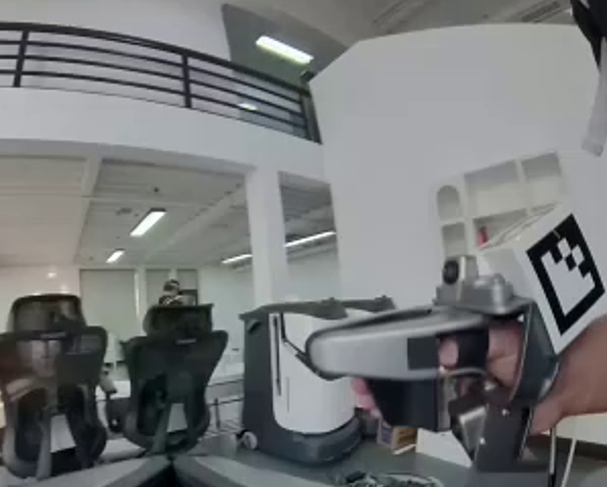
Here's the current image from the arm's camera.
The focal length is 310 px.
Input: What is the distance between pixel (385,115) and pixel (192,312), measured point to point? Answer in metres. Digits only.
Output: 2.738
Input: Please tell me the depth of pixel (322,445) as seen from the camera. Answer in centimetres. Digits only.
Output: 182.7
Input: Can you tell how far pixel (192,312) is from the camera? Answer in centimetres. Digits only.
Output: 128.7
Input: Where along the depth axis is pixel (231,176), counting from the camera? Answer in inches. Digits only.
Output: 139.5
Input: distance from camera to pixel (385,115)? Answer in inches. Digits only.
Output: 124.0
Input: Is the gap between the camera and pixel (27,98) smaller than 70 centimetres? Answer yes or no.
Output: No
